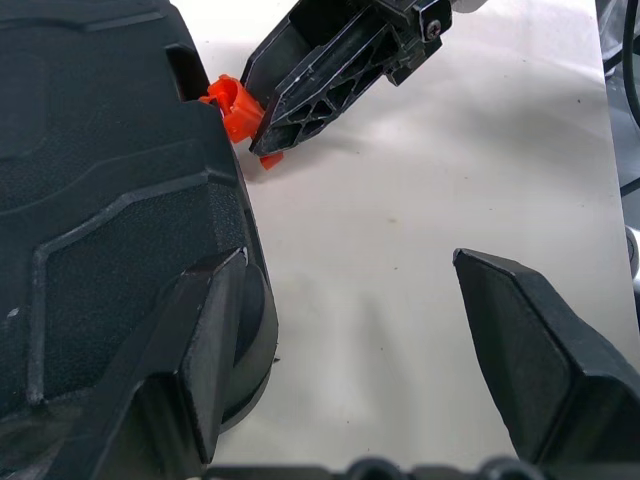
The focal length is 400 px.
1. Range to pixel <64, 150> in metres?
approx. 0.119 metres
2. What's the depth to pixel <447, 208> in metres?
approx. 0.184 metres
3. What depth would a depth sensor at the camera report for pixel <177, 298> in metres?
approx. 0.073 metres
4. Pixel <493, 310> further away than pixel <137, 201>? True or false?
false
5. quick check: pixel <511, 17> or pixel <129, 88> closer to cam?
pixel <129, 88>
